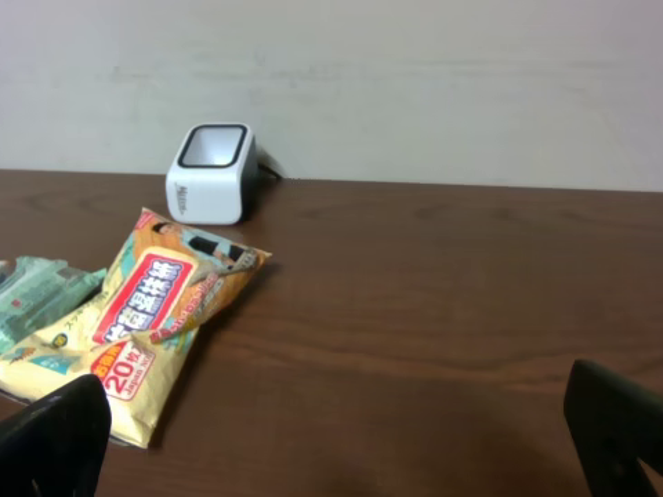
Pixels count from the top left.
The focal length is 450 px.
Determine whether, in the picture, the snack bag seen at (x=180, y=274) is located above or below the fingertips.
above
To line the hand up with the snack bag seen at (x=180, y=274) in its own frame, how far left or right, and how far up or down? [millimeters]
left 114 and down 90
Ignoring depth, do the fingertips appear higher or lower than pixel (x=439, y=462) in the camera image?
higher
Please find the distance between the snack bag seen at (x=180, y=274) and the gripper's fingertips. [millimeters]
272
